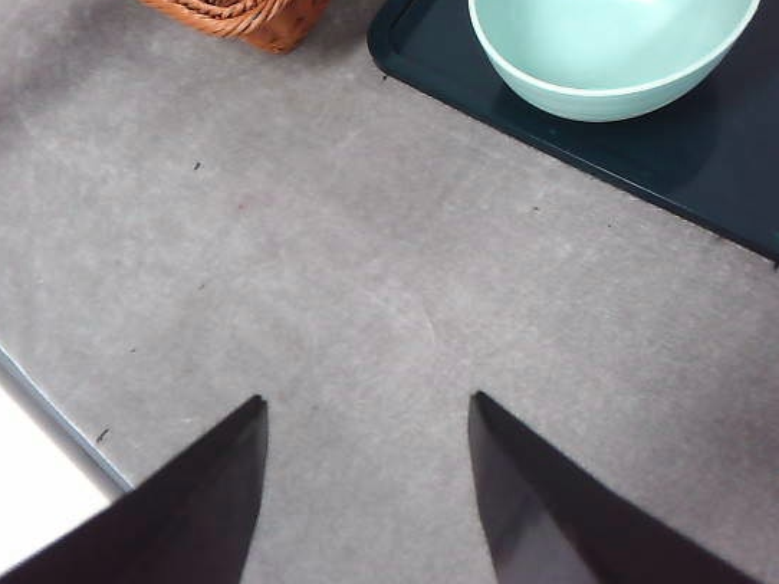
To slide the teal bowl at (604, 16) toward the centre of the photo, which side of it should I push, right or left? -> right
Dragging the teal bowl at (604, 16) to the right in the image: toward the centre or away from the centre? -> away from the centre
